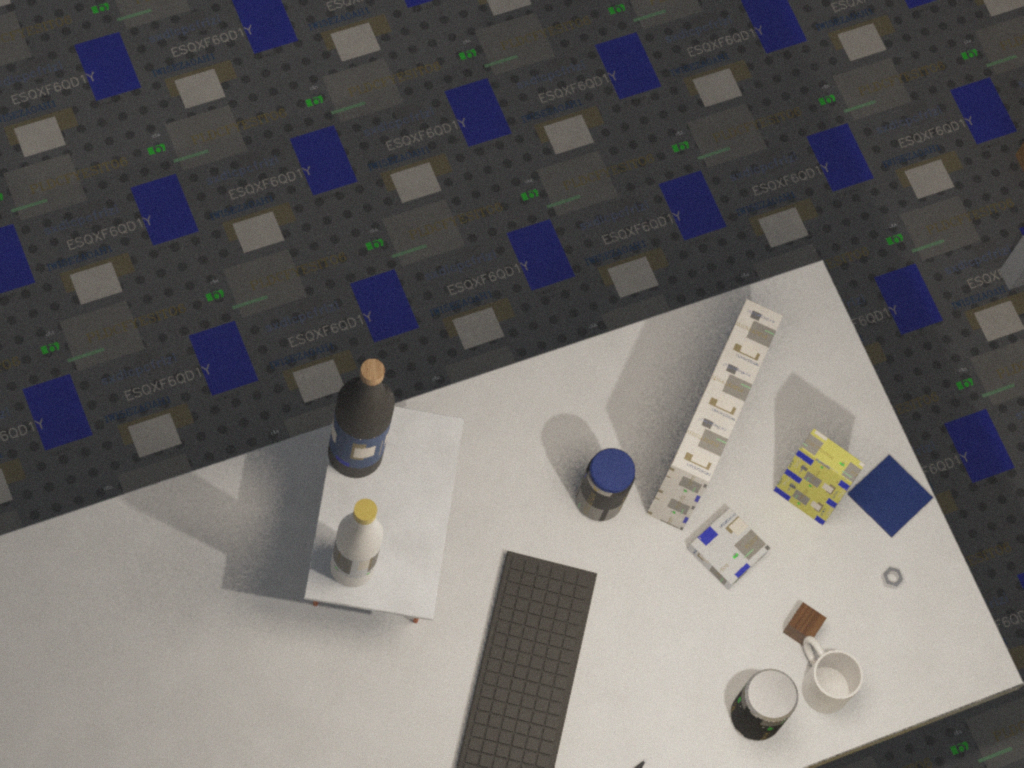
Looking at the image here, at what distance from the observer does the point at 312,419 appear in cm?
503.9

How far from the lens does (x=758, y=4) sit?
546.8 cm

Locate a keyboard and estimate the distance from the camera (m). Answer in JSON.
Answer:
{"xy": [527, 665], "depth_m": 3.930}

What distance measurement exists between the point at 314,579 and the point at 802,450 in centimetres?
69.2

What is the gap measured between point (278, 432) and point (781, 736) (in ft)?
4.539

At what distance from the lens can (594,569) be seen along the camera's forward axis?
4.012 metres

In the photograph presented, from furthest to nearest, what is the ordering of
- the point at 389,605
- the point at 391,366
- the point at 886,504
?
1. the point at 391,366
2. the point at 886,504
3. the point at 389,605

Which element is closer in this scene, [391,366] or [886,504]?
[886,504]

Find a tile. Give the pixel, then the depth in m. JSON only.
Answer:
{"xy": [890, 495], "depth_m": 4.103}

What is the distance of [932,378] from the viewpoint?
5219 mm

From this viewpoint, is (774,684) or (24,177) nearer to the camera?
(774,684)

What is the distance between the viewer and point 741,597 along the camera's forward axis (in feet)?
13.201

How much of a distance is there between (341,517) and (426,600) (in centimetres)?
16.3

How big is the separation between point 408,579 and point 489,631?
0.530ft

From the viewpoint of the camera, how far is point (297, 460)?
4017 mm

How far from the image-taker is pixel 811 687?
3.933m

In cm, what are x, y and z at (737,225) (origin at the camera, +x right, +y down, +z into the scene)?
(41.7, -29.3, 528.6)

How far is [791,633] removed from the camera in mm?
3996

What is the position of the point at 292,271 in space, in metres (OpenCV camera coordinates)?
(-0.395, -0.202, 5.140)
